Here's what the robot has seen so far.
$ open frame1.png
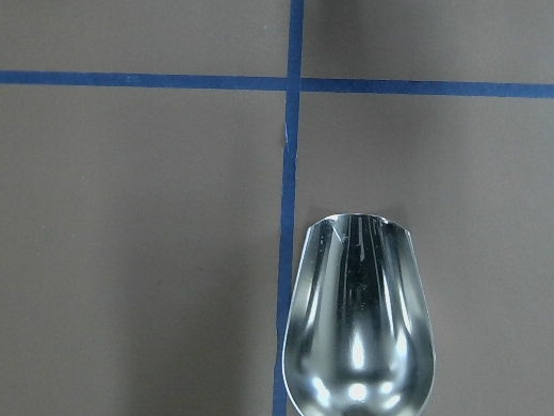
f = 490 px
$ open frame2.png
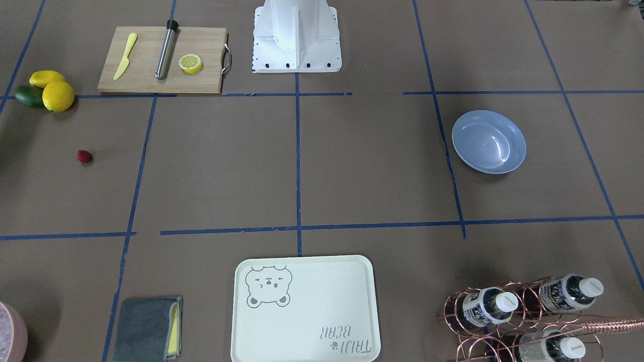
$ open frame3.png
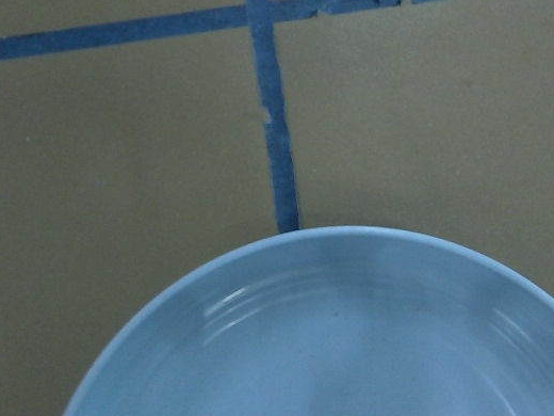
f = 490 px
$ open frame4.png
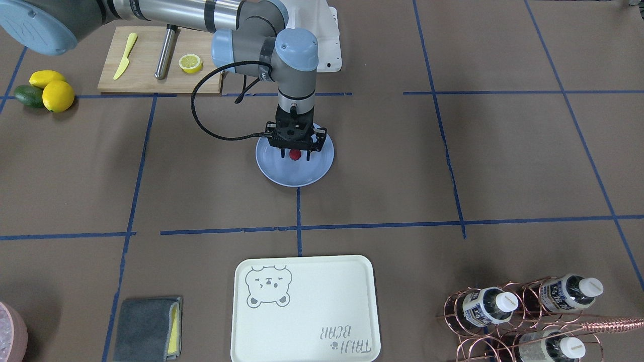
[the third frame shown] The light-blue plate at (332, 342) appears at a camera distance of 18.0 centimeters.
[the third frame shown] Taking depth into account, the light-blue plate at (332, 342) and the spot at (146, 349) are 6.7 centimeters apart.
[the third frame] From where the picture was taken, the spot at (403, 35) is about 20.2 centimeters away.
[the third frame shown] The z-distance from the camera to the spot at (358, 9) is 20.5 centimeters.
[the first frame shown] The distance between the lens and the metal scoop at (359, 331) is 33.3 centimeters.
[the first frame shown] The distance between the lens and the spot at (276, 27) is 37.2 centimeters.
